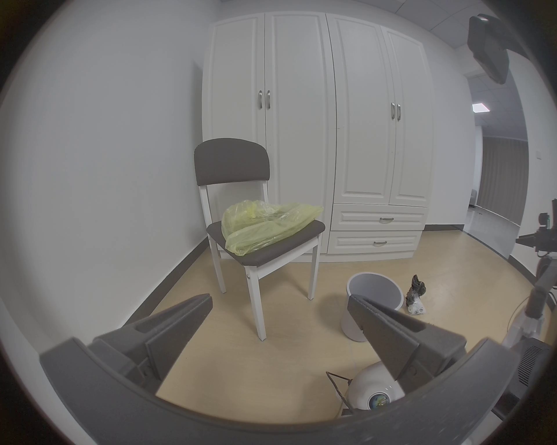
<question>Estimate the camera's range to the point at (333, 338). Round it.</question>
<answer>21in</answer>
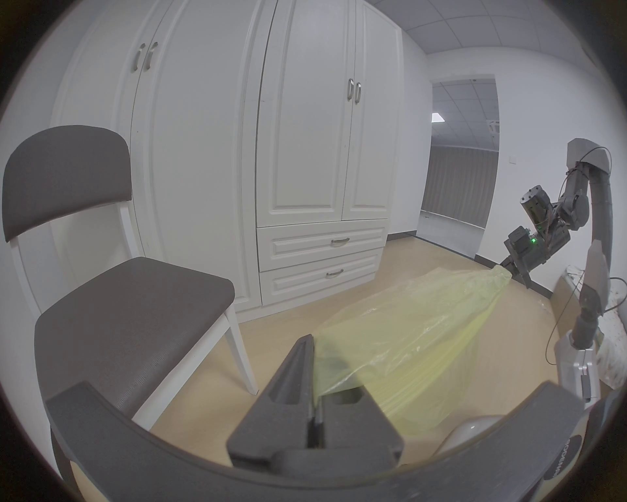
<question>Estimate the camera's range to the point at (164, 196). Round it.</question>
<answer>15in</answer>
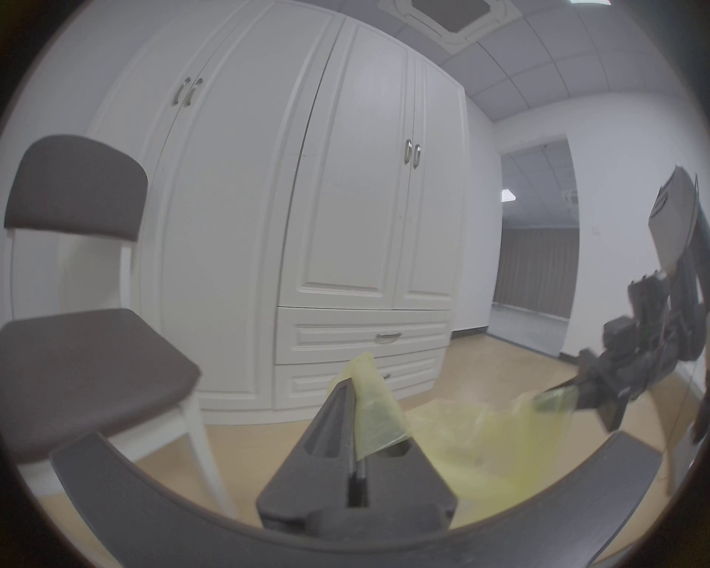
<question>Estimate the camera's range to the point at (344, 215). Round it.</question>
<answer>22in</answer>
